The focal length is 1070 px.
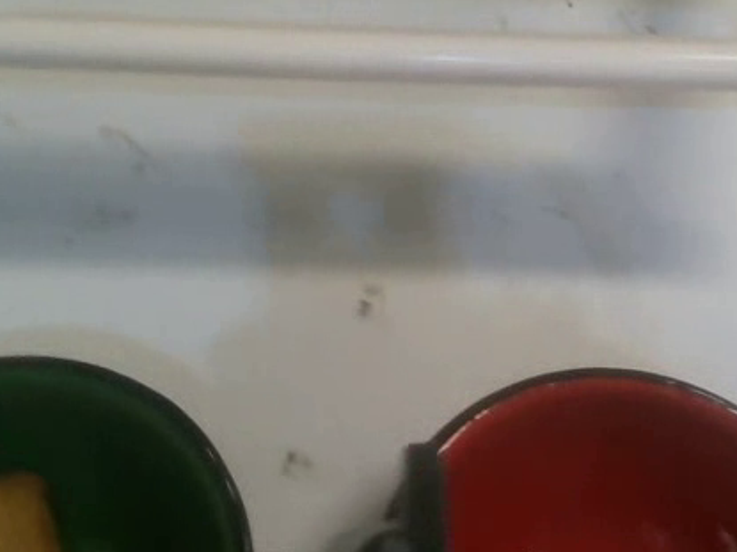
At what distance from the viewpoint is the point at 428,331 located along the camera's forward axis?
0.423 metres

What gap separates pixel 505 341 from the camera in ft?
1.381

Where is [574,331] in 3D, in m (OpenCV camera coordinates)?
(0.082, 0.022, 0.423)

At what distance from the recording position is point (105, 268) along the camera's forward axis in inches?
17.14

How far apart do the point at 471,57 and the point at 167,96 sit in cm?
19.3

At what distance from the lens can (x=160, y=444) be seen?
348mm

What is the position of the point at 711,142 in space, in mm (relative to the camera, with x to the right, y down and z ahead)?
(150, -58, 468)

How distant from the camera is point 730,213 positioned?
1.477 ft

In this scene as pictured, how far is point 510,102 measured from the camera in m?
0.477

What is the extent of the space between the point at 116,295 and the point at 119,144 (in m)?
0.073

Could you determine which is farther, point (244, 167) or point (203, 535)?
point (244, 167)

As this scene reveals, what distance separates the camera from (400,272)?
0.435 metres

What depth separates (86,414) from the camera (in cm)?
35.0

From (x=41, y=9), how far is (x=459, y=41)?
0.251 m

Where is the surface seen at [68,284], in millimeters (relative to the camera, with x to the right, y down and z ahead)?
(-118, 4, 432)

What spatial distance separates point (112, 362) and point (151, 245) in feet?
0.174

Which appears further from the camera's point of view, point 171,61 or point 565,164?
point 565,164

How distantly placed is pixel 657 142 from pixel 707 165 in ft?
0.077

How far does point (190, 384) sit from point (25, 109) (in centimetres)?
15.1

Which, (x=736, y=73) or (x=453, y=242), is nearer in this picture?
(x=736, y=73)

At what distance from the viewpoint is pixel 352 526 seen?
385 mm
